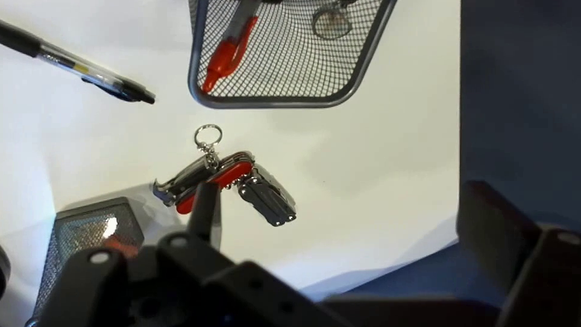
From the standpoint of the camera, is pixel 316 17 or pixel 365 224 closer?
pixel 316 17

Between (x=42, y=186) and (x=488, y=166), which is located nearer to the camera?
(x=42, y=186)

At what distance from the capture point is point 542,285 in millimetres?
95

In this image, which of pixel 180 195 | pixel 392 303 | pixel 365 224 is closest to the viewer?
pixel 392 303

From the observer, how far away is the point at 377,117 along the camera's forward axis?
44.9 centimetres

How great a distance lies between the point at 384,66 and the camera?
403mm

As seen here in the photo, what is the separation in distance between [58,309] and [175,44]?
0.262 m

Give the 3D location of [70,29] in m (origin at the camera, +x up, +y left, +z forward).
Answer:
(0.090, 0.149, 0.286)

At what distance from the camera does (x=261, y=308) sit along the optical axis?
0.279 ft

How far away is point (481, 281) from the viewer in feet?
2.196

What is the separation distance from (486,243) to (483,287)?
579 mm

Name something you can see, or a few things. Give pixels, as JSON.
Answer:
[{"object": "basket", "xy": [302, 59]}]

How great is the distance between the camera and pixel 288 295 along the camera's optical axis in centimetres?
8.9

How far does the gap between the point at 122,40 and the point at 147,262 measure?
0.775ft

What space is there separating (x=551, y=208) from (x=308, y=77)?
58.9 centimetres

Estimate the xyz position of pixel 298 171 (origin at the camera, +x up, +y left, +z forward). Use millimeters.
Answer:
(-8, -8, 471)

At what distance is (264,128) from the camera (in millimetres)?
411

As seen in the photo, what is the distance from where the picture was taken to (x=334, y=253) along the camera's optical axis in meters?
0.616
